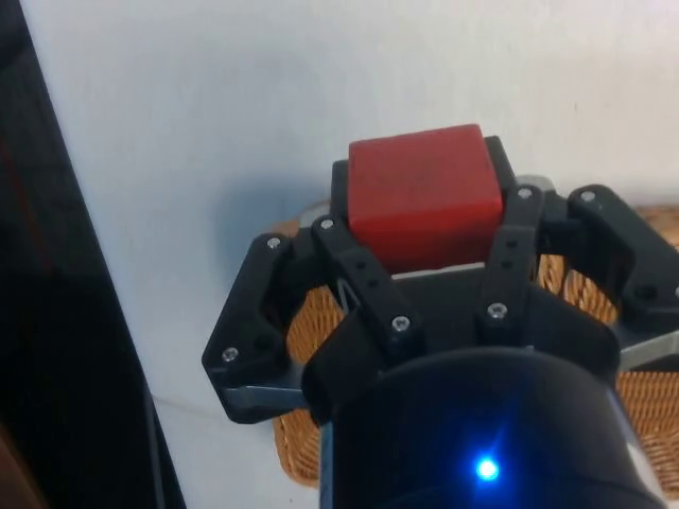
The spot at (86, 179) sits 0.449 m from the camera.
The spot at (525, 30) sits 0.362 m from the camera.
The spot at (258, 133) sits 0.415 m from the camera.
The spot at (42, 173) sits 1.433 m from the camera.
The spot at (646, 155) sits 0.410 m from the camera.
